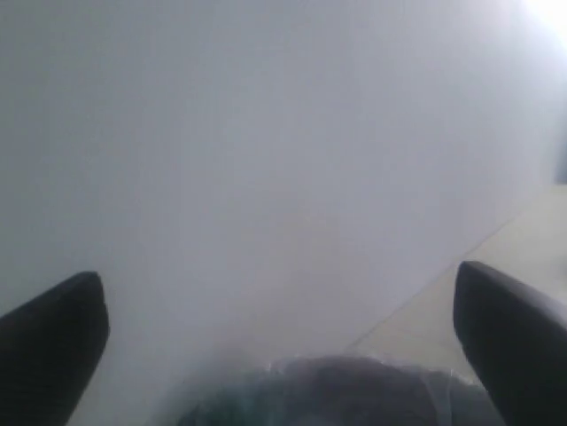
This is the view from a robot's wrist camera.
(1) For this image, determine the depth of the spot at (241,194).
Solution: 50.4cm.
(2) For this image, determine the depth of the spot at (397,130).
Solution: 71.7cm.
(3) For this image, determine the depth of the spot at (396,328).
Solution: 80.3cm.
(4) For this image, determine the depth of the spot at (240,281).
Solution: 53.1cm.
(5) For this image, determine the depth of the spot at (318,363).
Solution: 37.0cm.
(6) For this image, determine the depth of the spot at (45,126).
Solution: 33.7cm.
